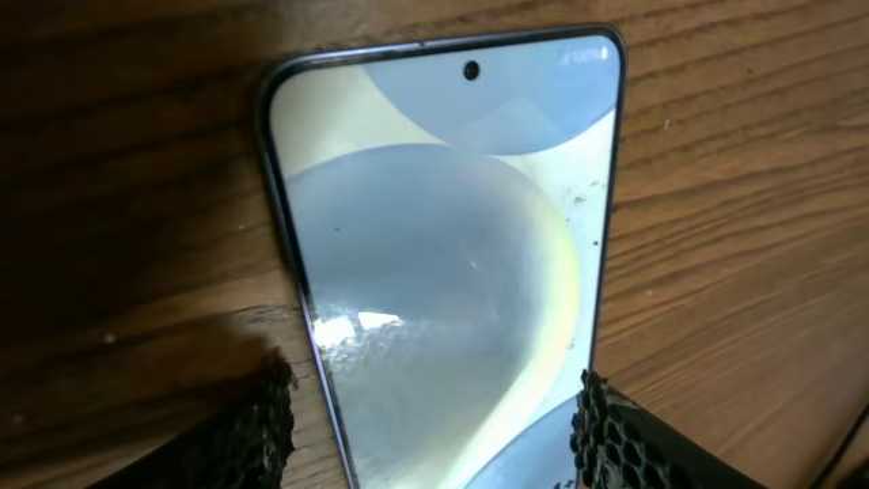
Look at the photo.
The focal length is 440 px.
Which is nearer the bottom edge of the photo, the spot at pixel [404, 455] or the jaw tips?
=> the spot at pixel [404, 455]
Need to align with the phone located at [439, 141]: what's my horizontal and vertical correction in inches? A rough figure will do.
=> right by 0, up by 2
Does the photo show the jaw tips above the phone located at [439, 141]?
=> no
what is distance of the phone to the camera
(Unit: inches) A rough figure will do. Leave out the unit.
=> 3
